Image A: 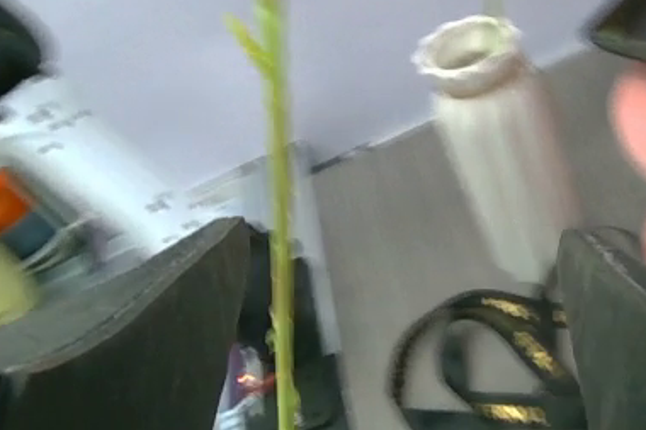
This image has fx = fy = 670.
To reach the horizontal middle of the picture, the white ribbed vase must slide left.
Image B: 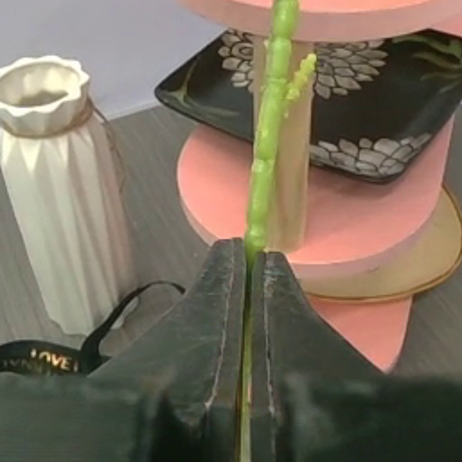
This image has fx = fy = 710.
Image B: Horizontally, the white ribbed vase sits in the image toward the left.
